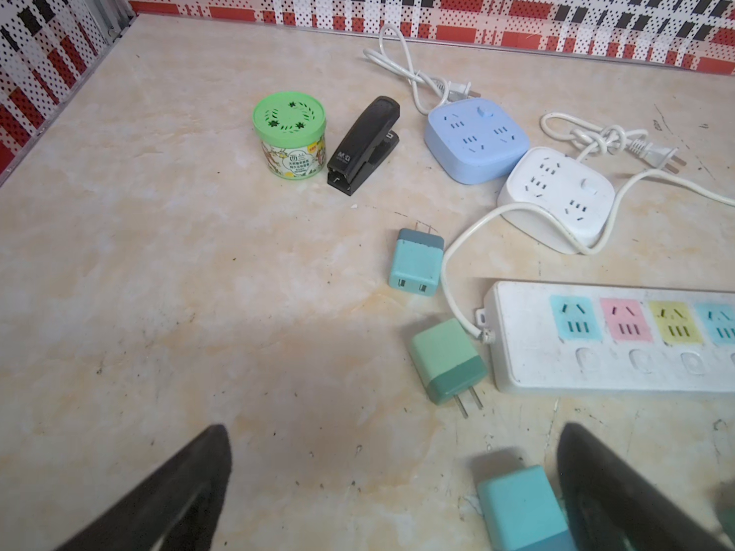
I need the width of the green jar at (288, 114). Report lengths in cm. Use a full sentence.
The green jar at (288, 114) measures 5.9cm across.
